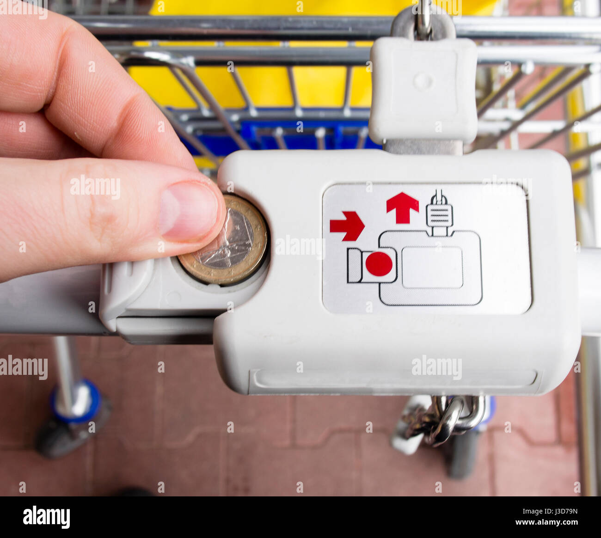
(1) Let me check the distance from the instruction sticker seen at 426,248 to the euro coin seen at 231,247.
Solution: approx 5.1 cm
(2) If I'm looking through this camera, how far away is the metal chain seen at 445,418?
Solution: The metal chain seen at 445,418 sits about 17.5 cm away.
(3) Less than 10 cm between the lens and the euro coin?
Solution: No.
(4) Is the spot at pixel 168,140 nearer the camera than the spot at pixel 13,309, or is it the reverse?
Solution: The spot at pixel 13,309 is nearer.
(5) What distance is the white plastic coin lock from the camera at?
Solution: The white plastic coin lock sits about 16.0 cm away.
